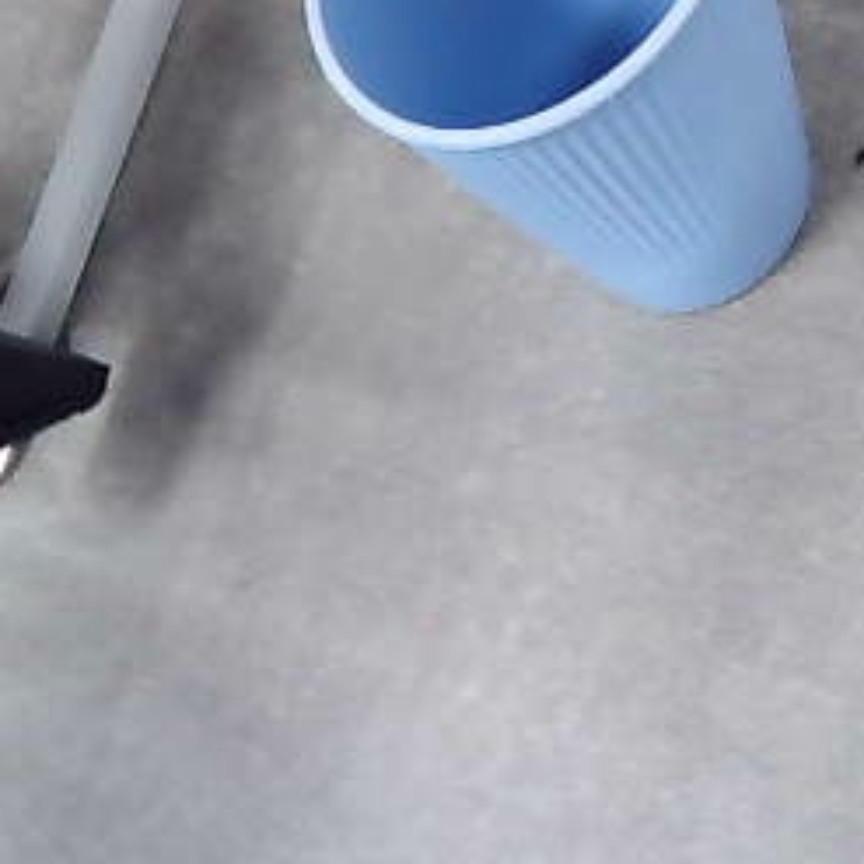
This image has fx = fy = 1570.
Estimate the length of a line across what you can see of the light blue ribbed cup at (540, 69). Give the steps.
Physical size ~ 9.2 cm
Edges: (323, 69), (792, 69)
Apparent size = 792 - 323 = 469 px
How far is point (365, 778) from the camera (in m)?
0.38
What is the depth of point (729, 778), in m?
0.34
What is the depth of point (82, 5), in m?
0.47
